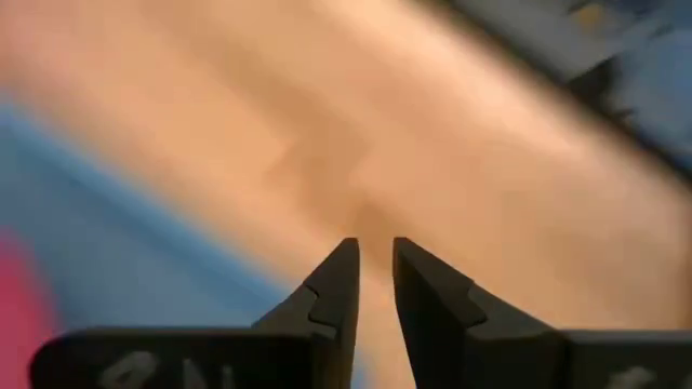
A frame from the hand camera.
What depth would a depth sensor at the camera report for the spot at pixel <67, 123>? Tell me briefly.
Maybe 8.8 inches.

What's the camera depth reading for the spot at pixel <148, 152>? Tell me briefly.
Maybe 9.0 inches.

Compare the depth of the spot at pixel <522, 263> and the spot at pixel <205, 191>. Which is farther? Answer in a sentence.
The spot at pixel <522, 263> is further away.

